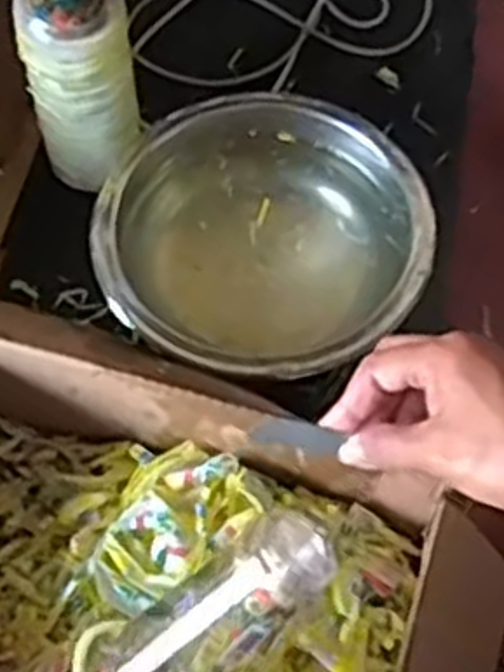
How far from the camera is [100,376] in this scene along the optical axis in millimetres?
635

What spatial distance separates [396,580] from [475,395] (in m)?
0.219

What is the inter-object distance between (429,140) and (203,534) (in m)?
0.391

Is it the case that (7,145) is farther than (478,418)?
Yes

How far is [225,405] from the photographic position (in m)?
0.626

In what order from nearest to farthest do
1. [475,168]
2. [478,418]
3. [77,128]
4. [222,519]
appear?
1. [478,418]
2. [222,519]
3. [77,128]
4. [475,168]

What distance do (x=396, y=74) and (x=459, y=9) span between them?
9.5 centimetres

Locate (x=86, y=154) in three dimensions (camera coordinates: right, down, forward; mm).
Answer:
(-121, -133, 795)

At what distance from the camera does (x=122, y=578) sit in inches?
24.95

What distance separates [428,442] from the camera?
498 millimetres

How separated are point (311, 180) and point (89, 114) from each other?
16.8 cm

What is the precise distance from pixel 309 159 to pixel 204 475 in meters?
0.274

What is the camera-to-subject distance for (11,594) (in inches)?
26.00

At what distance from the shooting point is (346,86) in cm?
88.9

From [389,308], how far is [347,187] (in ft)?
0.381

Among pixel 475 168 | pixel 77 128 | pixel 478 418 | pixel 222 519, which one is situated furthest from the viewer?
pixel 475 168

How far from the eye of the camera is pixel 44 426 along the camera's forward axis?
71.9cm

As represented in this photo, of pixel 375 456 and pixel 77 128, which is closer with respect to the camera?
pixel 375 456

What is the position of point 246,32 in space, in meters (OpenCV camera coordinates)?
(-0.004, -0.251, 0.903)

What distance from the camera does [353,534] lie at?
658 millimetres

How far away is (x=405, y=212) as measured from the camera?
77.5 cm

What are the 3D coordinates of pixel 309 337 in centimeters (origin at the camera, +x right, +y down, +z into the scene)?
(4.0, 0.1, 76.7)

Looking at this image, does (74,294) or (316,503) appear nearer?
(316,503)
